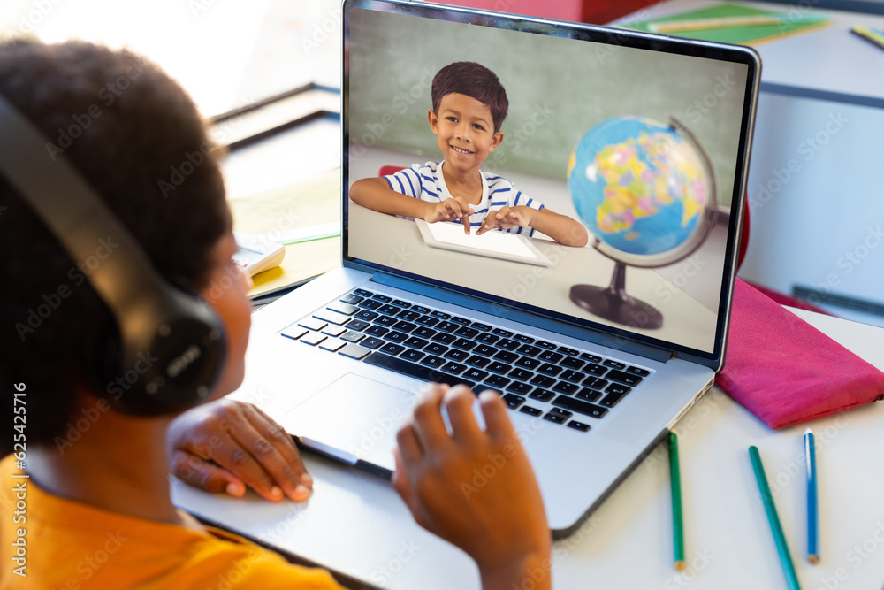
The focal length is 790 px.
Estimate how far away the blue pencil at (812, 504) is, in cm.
64.6
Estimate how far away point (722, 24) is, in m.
2.205
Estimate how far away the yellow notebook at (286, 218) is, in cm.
122.4
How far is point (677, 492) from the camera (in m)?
0.647
